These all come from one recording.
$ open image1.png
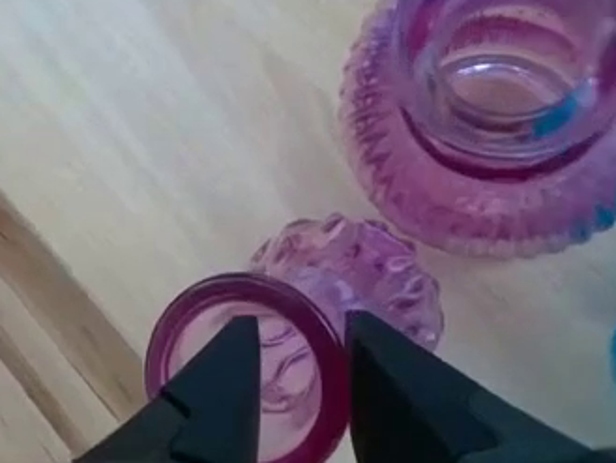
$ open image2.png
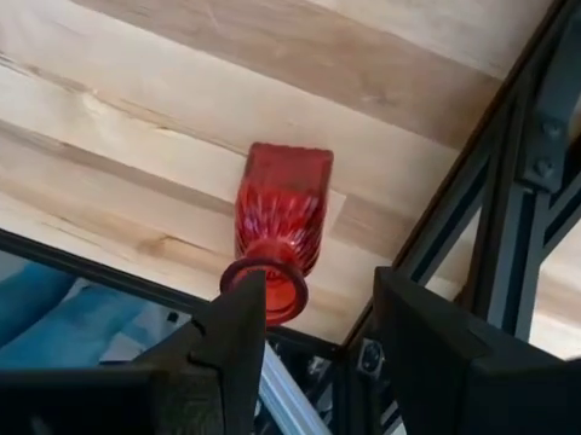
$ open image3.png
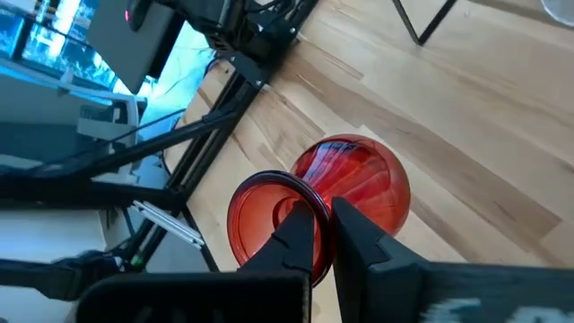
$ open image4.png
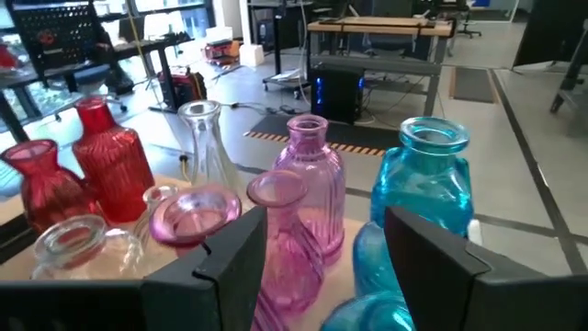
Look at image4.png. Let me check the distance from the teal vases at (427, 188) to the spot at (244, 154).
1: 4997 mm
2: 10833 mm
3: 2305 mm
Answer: 3
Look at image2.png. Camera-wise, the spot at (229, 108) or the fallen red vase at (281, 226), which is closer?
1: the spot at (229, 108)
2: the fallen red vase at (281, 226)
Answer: 2
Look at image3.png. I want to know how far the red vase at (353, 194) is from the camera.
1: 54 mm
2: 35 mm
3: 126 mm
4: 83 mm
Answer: 3
